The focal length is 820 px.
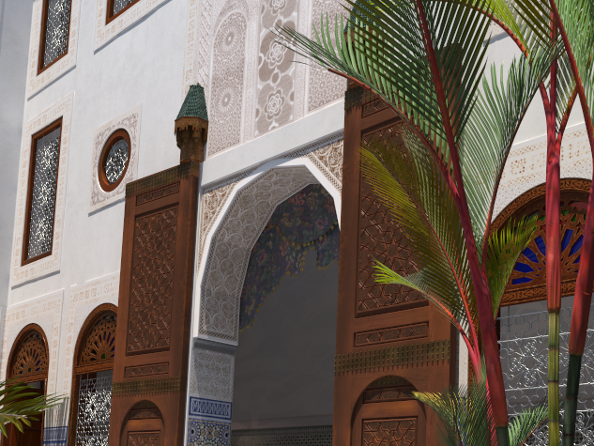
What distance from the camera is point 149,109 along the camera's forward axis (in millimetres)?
5037

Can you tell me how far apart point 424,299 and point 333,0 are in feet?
5.25

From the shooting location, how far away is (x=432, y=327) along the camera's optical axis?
2.99 meters

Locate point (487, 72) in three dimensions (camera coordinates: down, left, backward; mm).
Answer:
(-542, -707, -3219)

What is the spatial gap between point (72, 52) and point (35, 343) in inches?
78.3

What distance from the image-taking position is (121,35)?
217 inches

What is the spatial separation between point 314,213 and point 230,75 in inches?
34.7

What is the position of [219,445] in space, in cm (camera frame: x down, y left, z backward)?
(113, 41, -413)

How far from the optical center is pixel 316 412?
21.8 feet

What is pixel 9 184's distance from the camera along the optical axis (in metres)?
6.19

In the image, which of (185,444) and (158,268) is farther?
(158,268)

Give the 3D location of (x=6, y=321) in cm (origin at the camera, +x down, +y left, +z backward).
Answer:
(70, 207, -589)

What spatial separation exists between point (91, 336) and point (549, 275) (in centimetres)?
354

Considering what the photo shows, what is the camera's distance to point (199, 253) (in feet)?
14.1

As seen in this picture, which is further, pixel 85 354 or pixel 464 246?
pixel 85 354

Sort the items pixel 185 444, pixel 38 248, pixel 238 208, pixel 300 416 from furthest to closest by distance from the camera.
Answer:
pixel 300 416 > pixel 38 248 > pixel 238 208 > pixel 185 444

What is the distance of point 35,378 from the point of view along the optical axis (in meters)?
5.38

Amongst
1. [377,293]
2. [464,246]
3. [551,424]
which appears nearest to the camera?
[551,424]

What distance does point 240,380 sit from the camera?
7.45 meters

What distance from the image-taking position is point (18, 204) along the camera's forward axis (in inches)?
242

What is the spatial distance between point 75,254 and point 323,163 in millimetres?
2238

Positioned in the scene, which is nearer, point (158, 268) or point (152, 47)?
point (158, 268)

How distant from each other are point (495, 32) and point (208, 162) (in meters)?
1.72
